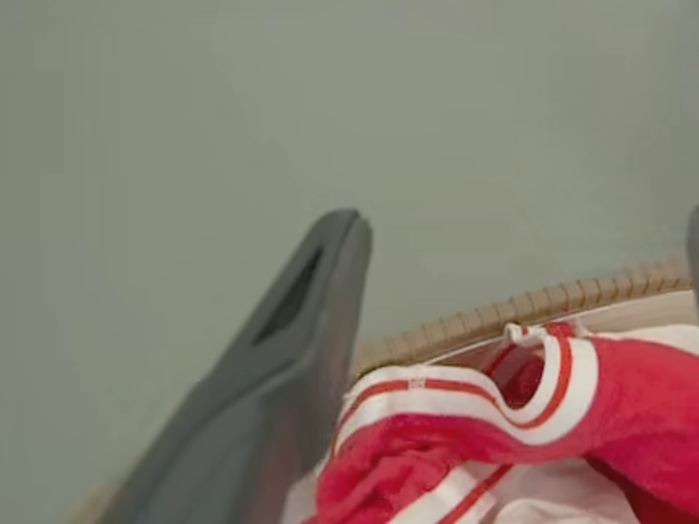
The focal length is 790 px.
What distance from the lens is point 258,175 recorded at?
480 millimetres

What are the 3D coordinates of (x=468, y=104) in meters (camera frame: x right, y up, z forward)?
(0.077, 0.102, 0.503)

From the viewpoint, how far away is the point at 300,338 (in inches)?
3.41

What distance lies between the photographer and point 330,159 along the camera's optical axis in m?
0.485

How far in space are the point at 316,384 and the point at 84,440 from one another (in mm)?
363

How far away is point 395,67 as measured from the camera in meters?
0.513

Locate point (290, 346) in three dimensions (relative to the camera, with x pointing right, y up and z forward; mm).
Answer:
(-6, -9, 86)

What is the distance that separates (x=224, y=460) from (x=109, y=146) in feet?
1.440

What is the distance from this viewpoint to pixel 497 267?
45.7 centimetres

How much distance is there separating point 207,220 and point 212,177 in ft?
0.093

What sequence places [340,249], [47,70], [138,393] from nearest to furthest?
1. [340,249]
2. [138,393]
3. [47,70]

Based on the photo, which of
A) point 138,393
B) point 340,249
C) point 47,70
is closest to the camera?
point 340,249

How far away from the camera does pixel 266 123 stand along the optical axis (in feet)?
1.626

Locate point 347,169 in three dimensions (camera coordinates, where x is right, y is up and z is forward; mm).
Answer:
(0, 56, 483)

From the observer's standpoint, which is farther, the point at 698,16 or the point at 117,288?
the point at 698,16

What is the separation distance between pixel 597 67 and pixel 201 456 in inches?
19.69

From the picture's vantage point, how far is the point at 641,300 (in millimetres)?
284

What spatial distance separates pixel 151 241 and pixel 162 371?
0.074 m

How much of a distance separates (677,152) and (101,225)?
1.155ft

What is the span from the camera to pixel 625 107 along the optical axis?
1.649 feet

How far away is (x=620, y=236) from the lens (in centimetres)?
46.4
